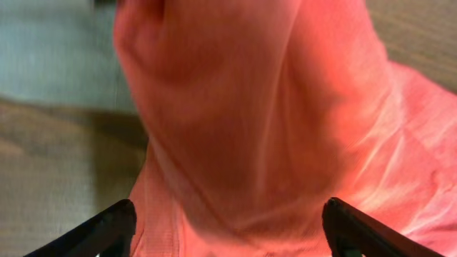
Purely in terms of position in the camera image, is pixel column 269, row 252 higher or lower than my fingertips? lower
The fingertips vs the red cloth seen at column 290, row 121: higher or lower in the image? lower
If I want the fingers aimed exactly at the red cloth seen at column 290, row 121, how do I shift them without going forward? right 3.4 centimeters and up 2.0 centimeters
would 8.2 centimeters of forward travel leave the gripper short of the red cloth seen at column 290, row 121 no
